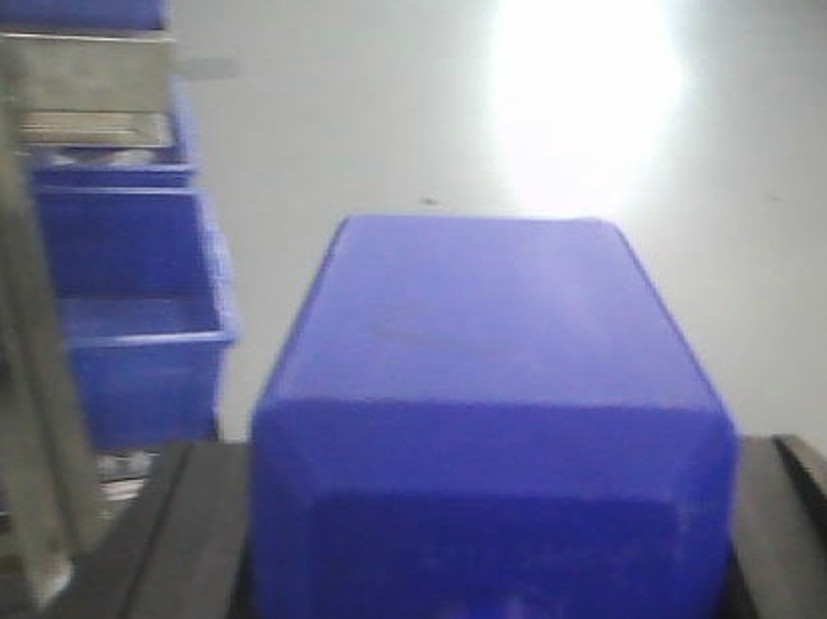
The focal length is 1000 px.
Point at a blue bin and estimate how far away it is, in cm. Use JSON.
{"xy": [497, 444], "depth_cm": 8.0}
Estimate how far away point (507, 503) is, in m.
0.077
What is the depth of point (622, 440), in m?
0.080
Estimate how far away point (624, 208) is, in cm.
227.7
